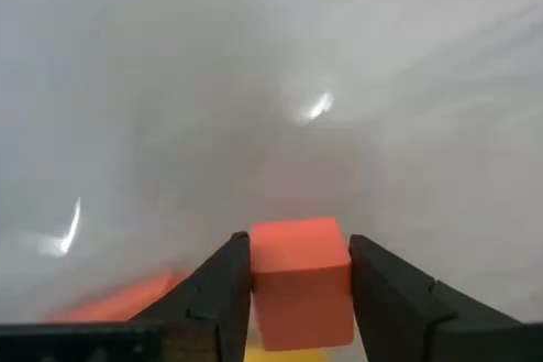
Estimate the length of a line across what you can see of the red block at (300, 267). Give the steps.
Physical size ≈ 3.6 cm
Opposite edges: (297, 220), (306, 347)
Size in the image = √((306 − 297)² + (347 − 220)²) = 127 px
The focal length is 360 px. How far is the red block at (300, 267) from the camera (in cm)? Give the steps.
Distance from the camera = focal length × physical size ÷ size in the image = 360 × 3.6 ÷ 127 = 10.2 cm
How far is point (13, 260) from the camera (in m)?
0.134
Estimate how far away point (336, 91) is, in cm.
13.1
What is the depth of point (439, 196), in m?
0.149
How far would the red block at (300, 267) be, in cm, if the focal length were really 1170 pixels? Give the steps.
Distance from the camera = focal length × physical size ÷ size in the image = 1170 × 3.6 ÷ 127 = 33.2 cm
